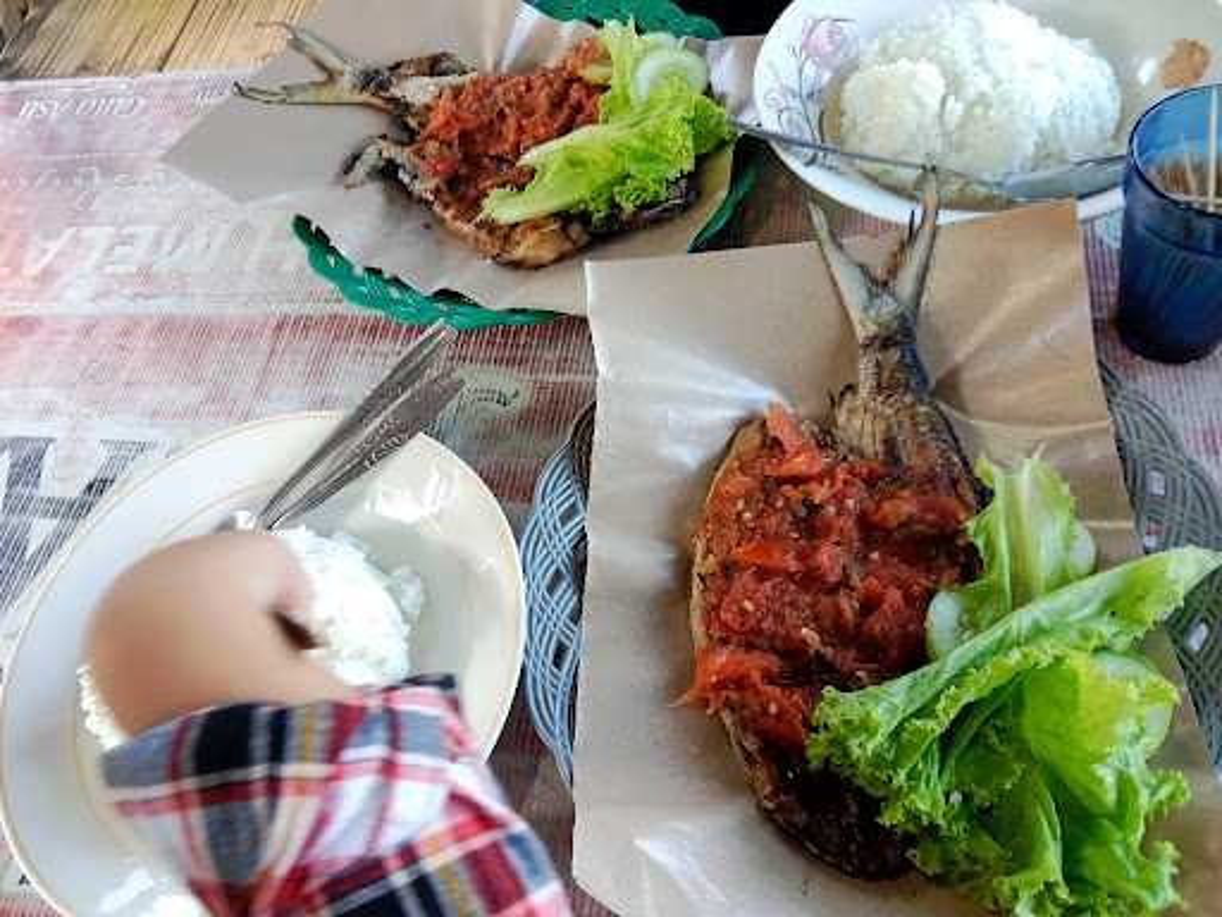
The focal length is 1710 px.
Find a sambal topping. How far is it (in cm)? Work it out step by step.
Location: (817, 576)
Edges: (738, 715), (884, 466)
Apparent size = sqrt((884 - 738)^2 + (715 - 466)^2) = 289 px
Actual size: about 11.9 cm
Depth = focal length * actual size / apparent size = 1710 * 11.9 / 289 = 70.4 cm
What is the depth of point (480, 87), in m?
0.942
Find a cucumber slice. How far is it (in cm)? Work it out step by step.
Location: (667, 68)
Edges: (633, 77), (707, 65)
Apparent size = sqrt((707 - 633)^2 + (77 - 65)^2) = 75 px
Actual size: about 3.9 cm
Depth = focal length * actual size / apparent size = 1710 * 3.9 / 75 = 88.9 cm
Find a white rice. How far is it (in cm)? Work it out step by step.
Location: (332, 619)
Edges: (82, 712), (423, 583)
Apparent size = sqrt((423 - 82)^2 + (712 - 583)^2) = 365 px
Actual size: about 14.4 cm
Depth = focal length * actual size / apparent size = 1710 * 14.4 / 365 = 67.5 cm
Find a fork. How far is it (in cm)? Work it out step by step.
Location: (1003, 182)
Edges: (736, 130), (1118, 182)
Apparent size = sqrt((1118 - 736)^2 + (182 - 130)^2) = 386 px
Actual size: about 18.0 cm
Depth = focal length * actual size / apparent size = 1710 * 18.0 / 386 = 79.7 cm
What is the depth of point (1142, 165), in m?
0.737
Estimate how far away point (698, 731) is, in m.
0.686
